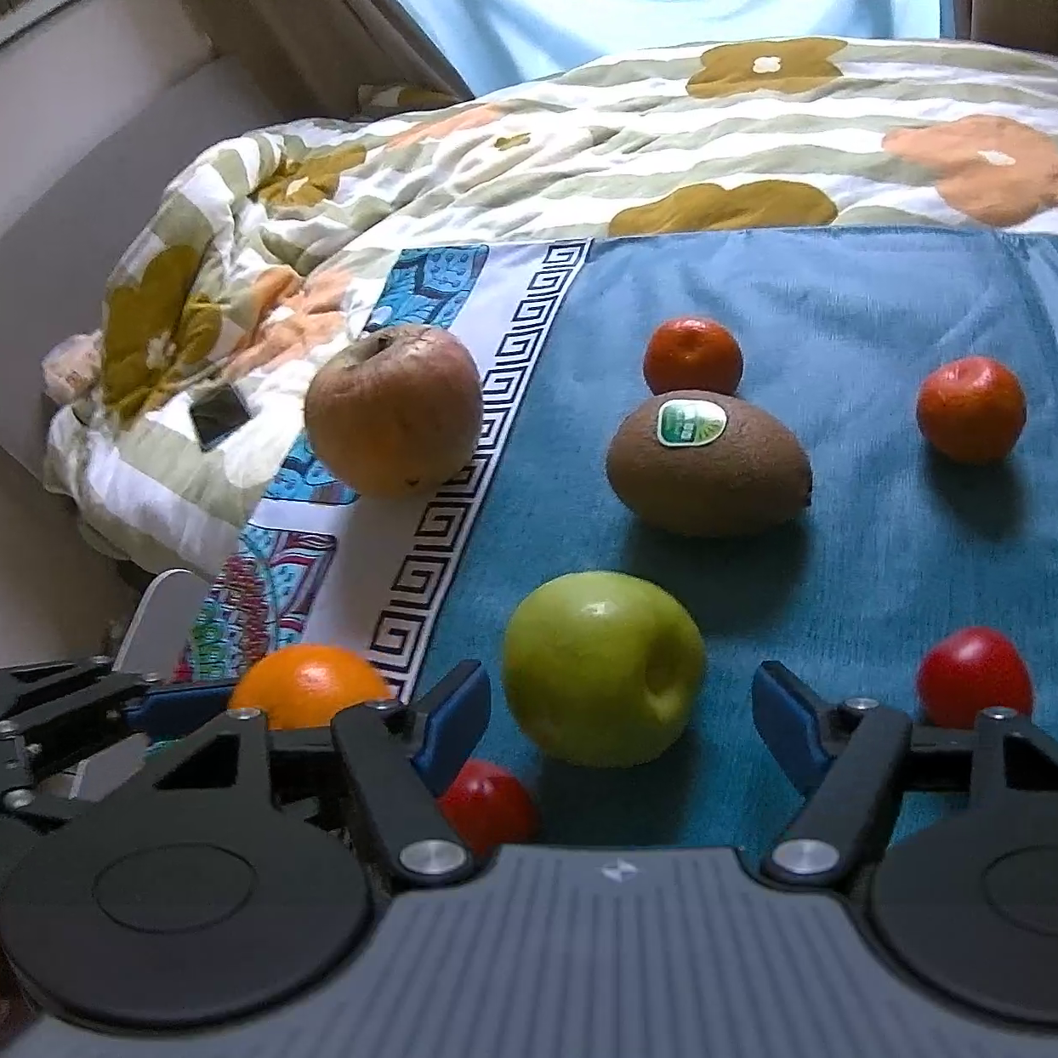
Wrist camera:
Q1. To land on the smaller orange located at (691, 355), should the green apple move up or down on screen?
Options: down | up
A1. up

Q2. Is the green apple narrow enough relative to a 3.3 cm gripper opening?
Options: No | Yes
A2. No

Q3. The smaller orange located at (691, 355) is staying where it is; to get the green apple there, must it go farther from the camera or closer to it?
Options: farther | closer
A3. farther

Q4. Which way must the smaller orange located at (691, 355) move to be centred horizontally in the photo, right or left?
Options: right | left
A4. left

